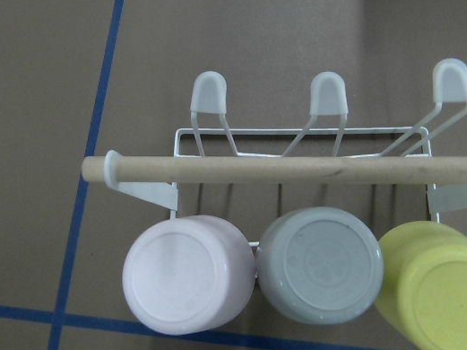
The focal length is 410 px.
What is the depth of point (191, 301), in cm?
20.7
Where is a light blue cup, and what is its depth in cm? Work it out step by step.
Position in the image: (319, 258)
Edges: (319, 207), (319, 324)
Size in pixels = 324 - 207 = 117 px
Physical size ≈ 5.6 cm
Depth = focal length * physical size / size in pixels = 410 * 5.6 / 117 = 19.6 cm
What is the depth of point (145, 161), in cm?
21.4
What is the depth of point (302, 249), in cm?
21.0
